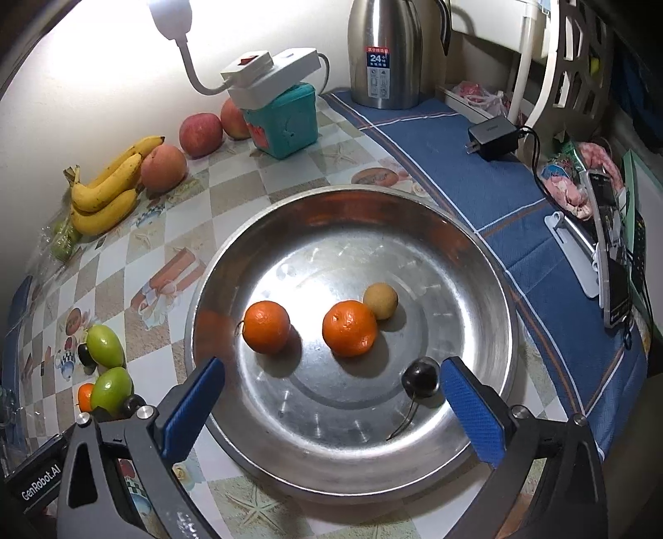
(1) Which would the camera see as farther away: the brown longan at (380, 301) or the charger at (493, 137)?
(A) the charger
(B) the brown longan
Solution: A
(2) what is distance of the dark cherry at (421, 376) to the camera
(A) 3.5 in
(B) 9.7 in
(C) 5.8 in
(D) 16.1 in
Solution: C
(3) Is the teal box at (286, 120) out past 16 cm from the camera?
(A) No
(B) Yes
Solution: B
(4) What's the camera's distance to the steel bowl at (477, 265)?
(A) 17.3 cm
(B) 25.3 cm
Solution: A
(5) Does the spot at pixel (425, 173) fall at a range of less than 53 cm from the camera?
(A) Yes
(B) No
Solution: A
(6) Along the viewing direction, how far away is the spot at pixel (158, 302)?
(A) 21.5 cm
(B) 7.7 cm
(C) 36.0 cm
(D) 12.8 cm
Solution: A
